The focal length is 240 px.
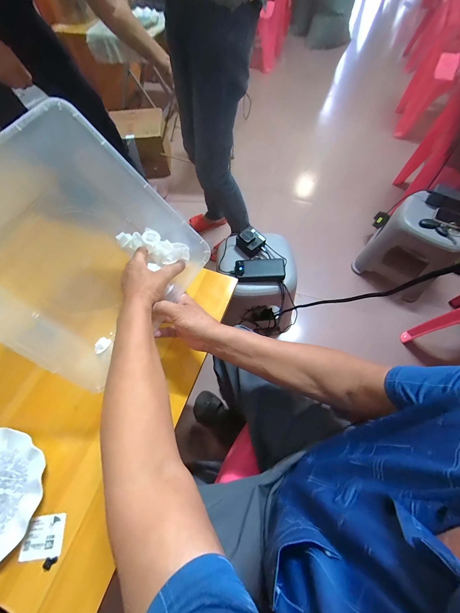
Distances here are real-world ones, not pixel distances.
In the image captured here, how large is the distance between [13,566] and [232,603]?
409 millimetres

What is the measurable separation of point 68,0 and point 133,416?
1.99 meters

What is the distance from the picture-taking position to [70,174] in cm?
44.1

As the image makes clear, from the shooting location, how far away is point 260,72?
1.74 metres

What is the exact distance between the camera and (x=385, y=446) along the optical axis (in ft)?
0.94

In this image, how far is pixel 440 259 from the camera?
1006 mm

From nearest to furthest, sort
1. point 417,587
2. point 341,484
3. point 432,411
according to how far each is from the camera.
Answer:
1. point 417,587
2. point 432,411
3. point 341,484

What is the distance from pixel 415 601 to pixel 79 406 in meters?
0.48

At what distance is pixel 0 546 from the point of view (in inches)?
13.51

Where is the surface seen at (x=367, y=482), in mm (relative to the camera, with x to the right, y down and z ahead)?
(149, 192, 265)

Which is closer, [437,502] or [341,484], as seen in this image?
[437,502]

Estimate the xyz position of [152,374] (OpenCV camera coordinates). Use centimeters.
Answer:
(-9.8, 8.6, 30.9)

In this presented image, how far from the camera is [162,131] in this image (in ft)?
4.27

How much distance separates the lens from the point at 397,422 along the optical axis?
0.952ft

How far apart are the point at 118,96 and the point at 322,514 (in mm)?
2197

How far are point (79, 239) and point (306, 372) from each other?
0.47m

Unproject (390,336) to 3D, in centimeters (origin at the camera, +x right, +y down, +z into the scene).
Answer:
(71.3, 13.4, 108.6)

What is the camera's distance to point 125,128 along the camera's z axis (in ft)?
4.26

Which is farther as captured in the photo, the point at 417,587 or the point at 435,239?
the point at 435,239

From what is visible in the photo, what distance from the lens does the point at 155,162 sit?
134.0 cm

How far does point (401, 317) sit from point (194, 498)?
112.5 centimetres

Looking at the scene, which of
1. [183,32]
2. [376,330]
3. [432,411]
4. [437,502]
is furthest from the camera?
[376,330]
